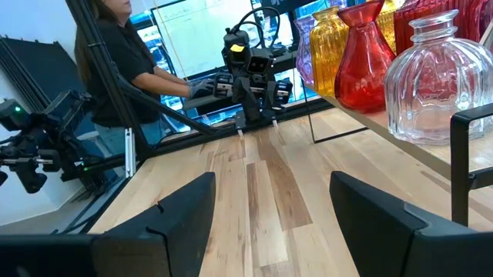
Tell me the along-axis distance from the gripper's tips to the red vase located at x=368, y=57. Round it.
16 centimeters
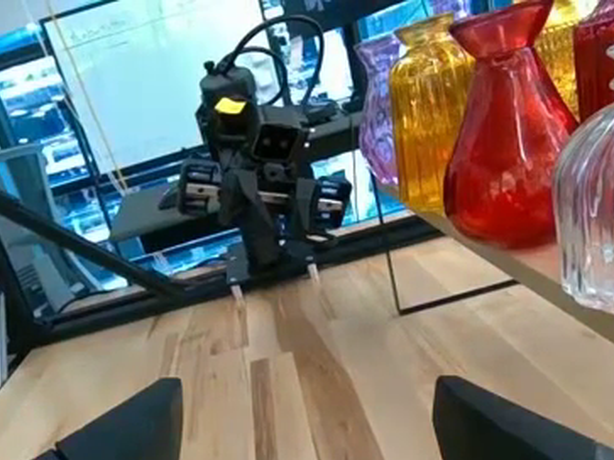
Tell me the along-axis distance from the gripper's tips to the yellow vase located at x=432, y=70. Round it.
25 centimeters
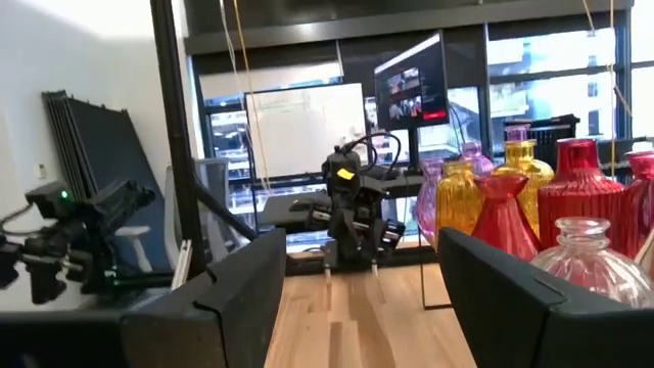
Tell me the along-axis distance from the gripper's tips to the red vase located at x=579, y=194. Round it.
14 centimeters
